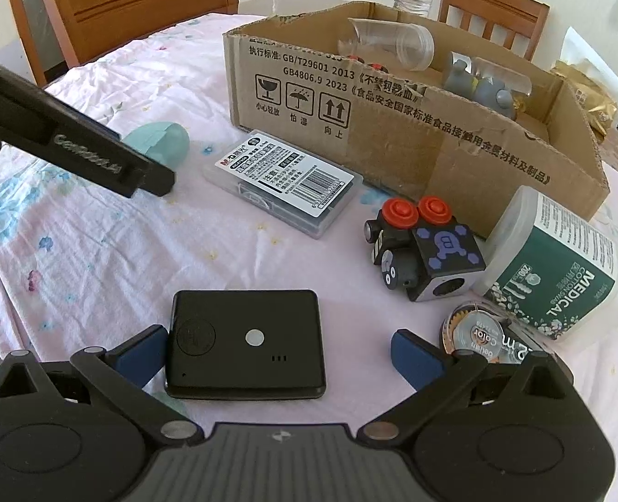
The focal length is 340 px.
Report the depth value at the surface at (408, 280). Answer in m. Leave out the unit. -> 0.16
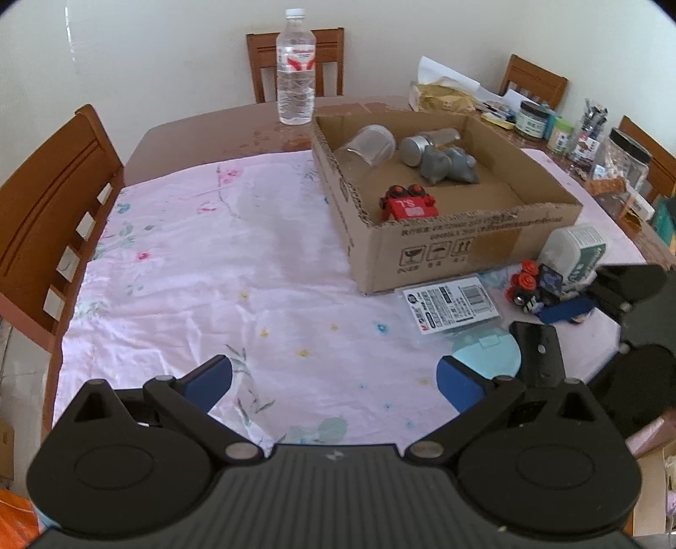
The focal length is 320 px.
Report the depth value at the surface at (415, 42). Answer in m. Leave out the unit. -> 1.06
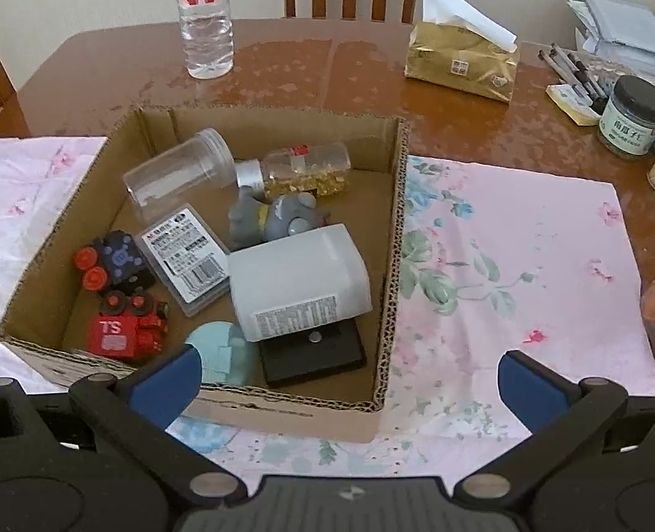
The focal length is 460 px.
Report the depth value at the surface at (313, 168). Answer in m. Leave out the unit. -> 0.36
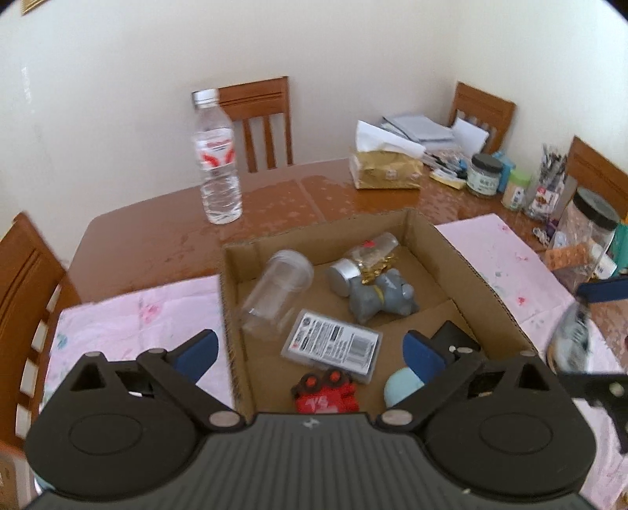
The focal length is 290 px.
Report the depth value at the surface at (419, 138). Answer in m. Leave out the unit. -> 1.06
